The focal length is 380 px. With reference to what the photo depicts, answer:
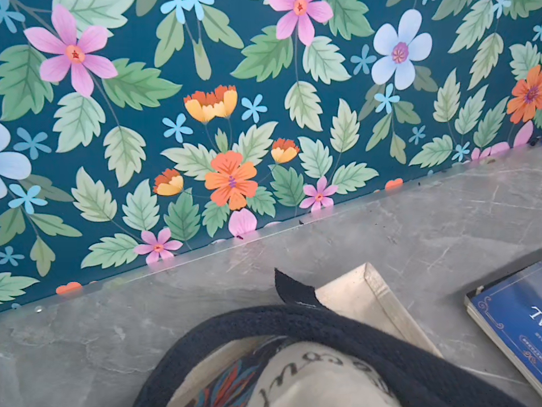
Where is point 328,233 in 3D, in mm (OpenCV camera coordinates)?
(83, 42, 536)

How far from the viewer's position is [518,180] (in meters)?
0.554

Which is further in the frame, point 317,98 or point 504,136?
point 504,136

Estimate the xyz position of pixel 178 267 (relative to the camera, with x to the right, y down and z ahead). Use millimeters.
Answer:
(-123, 85, 533)

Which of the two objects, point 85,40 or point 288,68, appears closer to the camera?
point 85,40

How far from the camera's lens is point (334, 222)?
54.9 centimetres

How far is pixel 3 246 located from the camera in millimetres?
502

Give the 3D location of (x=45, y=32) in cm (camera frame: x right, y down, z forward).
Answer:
(-20.7, -14.6, 40.8)

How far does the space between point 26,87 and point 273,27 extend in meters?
0.258

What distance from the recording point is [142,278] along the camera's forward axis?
20.81 inches

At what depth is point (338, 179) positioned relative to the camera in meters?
0.577

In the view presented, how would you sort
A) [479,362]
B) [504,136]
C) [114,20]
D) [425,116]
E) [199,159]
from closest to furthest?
1. [479,362]
2. [114,20]
3. [199,159]
4. [425,116]
5. [504,136]

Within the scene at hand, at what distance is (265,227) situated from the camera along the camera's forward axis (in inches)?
22.45

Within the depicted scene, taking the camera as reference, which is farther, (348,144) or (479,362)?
(348,144)

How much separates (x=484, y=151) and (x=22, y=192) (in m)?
0.657

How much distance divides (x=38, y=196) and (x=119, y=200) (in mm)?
83

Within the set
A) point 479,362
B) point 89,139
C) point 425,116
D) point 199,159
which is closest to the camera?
point 479,362

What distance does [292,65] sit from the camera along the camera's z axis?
480 mm

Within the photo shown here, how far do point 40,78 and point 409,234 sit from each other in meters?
0.452

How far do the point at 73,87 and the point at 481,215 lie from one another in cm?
51.9

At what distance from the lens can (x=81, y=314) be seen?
1.635 ft

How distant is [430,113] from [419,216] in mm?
144

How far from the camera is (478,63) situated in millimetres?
534
